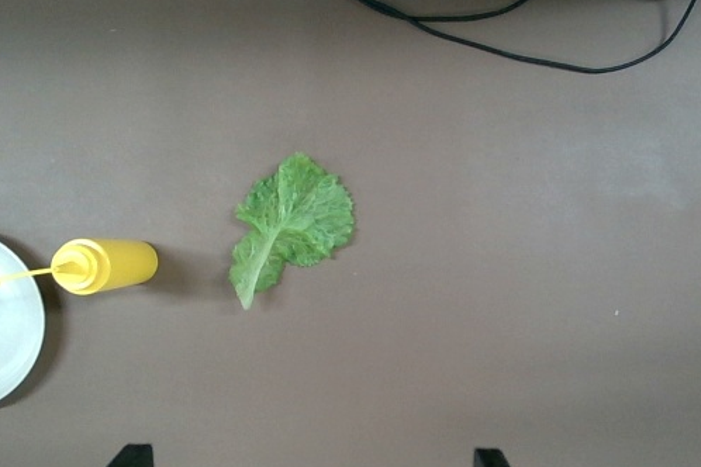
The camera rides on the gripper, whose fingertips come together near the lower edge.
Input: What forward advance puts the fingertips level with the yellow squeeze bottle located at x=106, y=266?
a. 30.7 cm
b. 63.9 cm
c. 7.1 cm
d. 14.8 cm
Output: a. 30.7 cm
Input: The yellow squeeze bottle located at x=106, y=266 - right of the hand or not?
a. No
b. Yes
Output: a. No
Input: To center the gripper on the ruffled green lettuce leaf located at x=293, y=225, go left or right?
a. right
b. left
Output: b. left
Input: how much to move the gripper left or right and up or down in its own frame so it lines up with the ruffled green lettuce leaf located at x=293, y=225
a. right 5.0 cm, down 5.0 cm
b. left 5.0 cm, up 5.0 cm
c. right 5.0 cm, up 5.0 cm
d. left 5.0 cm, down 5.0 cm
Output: b. left 5.0 cm, up 5.0 cm
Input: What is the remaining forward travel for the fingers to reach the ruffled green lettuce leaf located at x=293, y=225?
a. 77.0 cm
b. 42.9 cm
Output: b. 42.9 cm
